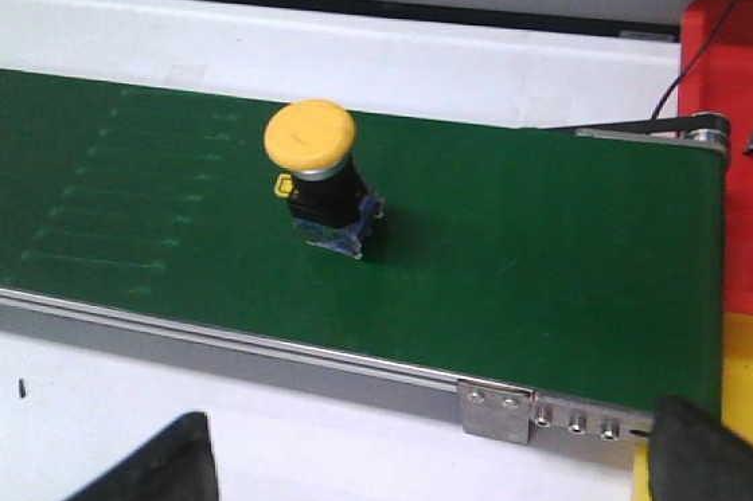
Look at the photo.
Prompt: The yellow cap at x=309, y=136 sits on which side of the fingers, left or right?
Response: left

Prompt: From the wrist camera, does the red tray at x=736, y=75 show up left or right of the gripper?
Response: right

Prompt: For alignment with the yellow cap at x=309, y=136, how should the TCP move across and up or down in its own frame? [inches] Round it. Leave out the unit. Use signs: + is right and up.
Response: (-2, 1)

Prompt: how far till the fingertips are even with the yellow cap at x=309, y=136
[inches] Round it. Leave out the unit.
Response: 7

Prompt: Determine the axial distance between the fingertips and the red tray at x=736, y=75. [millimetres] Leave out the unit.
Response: 384

